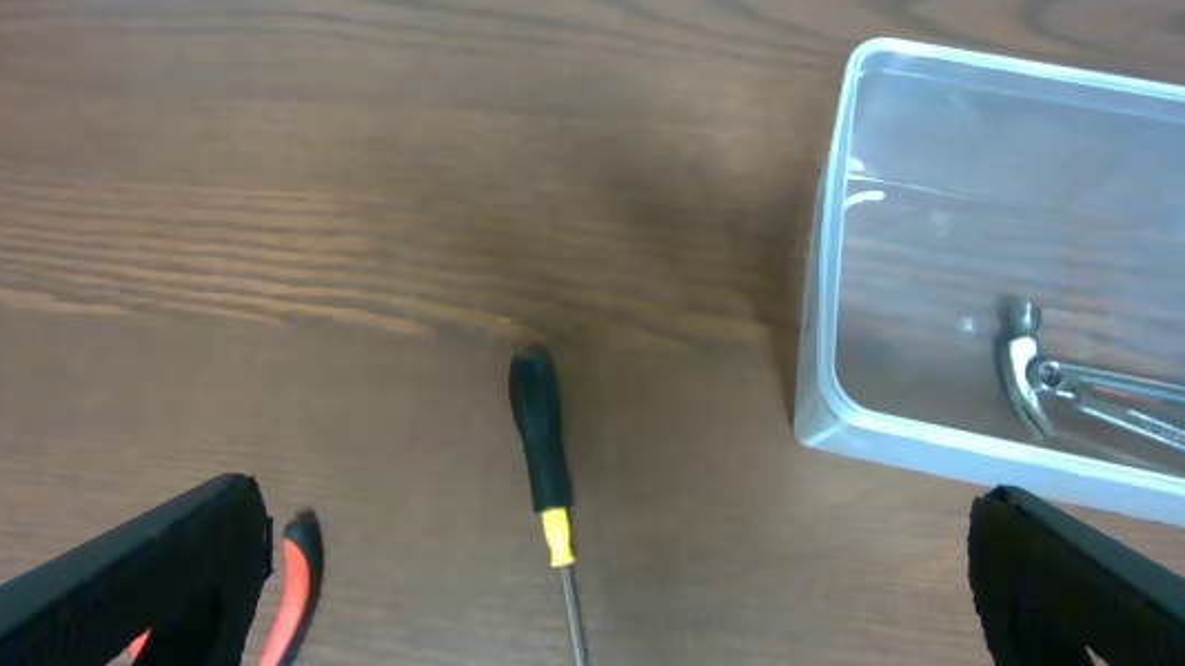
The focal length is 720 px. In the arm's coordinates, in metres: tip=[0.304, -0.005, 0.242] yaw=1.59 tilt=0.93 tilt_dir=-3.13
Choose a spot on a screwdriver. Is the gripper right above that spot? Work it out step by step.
Screwdriver: pixel (535, 398)
Going straight down, the gripper lands at: (604, 602)
Error right in the picture ≈ -0.035 m
Error up in the picture ≈ 0.088 m
Picture right, in the arm's axes = (cos(yaw), sin(yaw)) = (cos(1.59), sin(1.59)) = (-0.019, 1.000)
Picture up, in the arm's axes = (-sin(yaw), cos(yaw)) = (-1.000, -0.019)
Move = error right × picture right + error up × picture up = -0.035 × (-0.019, 1.000) + 0.088 × (-1.000, -0.019) = (-0.087, -0.037) m
New position = tip + move = (0.304, -0.005) + (-0.087, -0.037) = (0.217, -0.042) m
Distance to move = √((-0.087)² + (-0.037)²) = 0.095 m
Lined up (within 0.02 m)? 0.095 ≥ 0.02, so no
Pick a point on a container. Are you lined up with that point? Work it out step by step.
Container: pixel (1088, 192)
Going straight down, the gripper lands at: (604, 602)
Error right in the picture ≈ 0.269 m
Error up in the picture ≈ 0.214 m
Picture right, in the arm's axes = (cos(yaw), sin(yaw)) = (cos(1.59), sin(1.59)) = (-0.019, 1.000)
Picture up, in the arm's axes = (-sin(yaw), cos(yaw)) = (-1.000, -0.019)
Move = error right × picture right + error up × picture up = 0.269 × (-0.019, 1.000) + 0.214 × (-1.000, -0.019) = (-0.219, 0.265) m
New position = tip + move = (0.304, -0.005) + (-0.219, 0.265) = (0.085, 0.260) m
Distance to move = √((-0.219)² + 0.265²) = 0.344 m
Lined up (within 0.02 m)? 0.344 ≥ 0.02, so no
